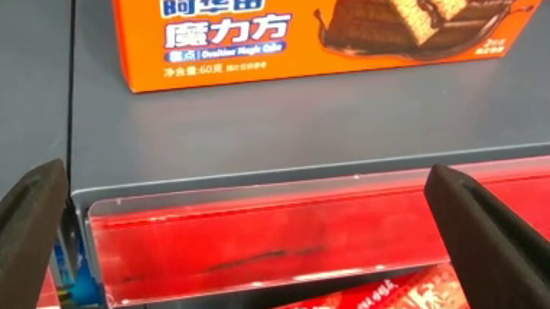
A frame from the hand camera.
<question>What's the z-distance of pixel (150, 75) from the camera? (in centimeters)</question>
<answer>19.9</answer>
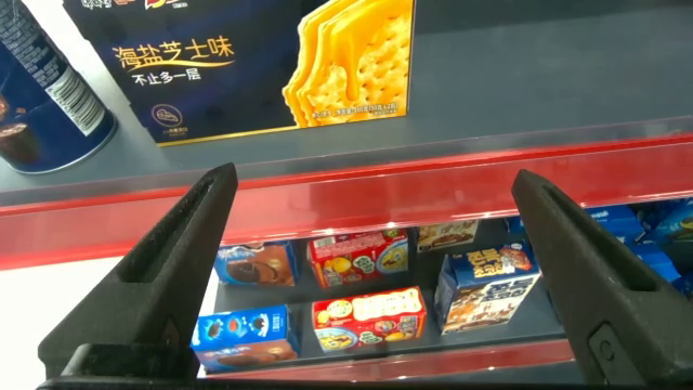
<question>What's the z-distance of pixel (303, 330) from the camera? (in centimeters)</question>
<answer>51.2</answer>
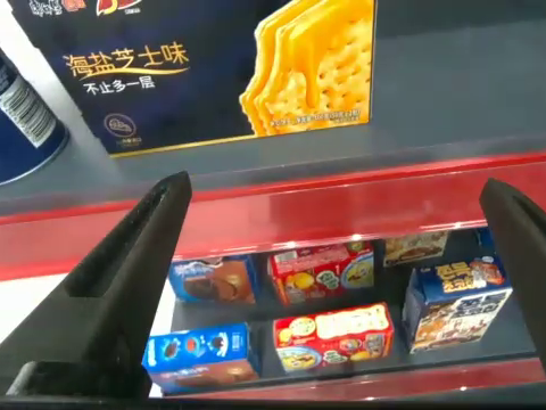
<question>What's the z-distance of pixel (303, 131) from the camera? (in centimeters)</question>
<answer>22.5</answer>
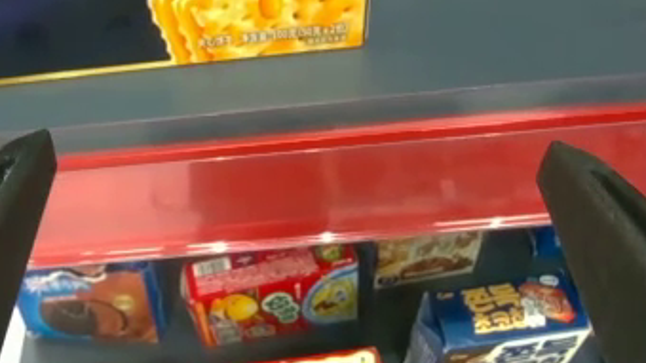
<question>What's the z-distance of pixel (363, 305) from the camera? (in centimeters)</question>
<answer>58.4</answer>
